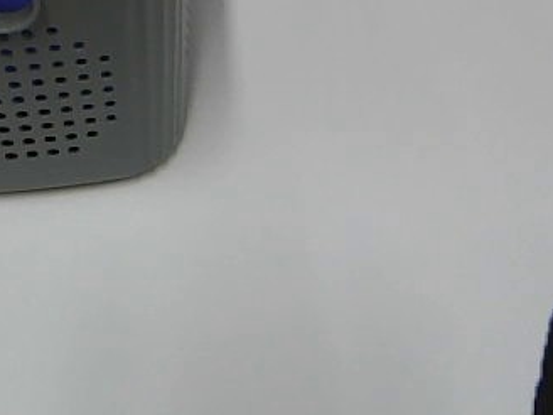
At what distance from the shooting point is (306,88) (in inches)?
19.69

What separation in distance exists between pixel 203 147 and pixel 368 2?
0.17 metres

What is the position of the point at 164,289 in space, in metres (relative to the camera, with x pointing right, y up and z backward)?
(-0.056, -0.041, -0.414)

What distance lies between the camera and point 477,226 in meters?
0.45

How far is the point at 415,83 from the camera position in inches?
19.95

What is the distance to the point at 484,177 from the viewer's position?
18.39 inches

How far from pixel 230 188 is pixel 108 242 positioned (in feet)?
0.24

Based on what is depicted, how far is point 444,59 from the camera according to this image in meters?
0.52

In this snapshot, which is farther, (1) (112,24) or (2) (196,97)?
(2) (196,97)

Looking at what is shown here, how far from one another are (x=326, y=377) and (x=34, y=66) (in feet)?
0.64

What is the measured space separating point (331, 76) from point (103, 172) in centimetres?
15.6

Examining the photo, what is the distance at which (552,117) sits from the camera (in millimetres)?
497

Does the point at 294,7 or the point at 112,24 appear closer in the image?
the point at 112,24

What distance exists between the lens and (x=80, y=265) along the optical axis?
0.42m

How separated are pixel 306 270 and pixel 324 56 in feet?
0.51

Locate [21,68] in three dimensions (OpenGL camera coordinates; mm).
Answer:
(-115, 62, -364)

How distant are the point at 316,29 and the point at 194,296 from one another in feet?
0.68

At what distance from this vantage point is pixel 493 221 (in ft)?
1.48

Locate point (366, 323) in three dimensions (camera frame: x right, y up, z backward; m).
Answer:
(0.043, -0.055, -0.411)

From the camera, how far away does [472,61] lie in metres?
0.52
